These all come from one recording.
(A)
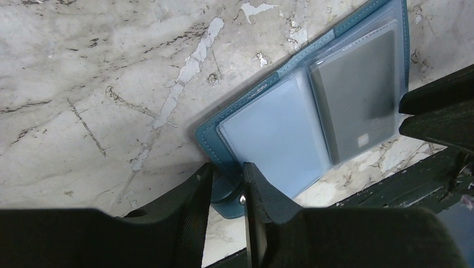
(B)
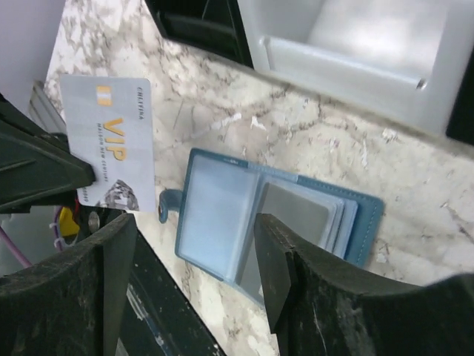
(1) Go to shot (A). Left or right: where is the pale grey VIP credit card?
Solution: Right.
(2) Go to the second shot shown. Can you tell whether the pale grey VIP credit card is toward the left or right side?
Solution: Left.
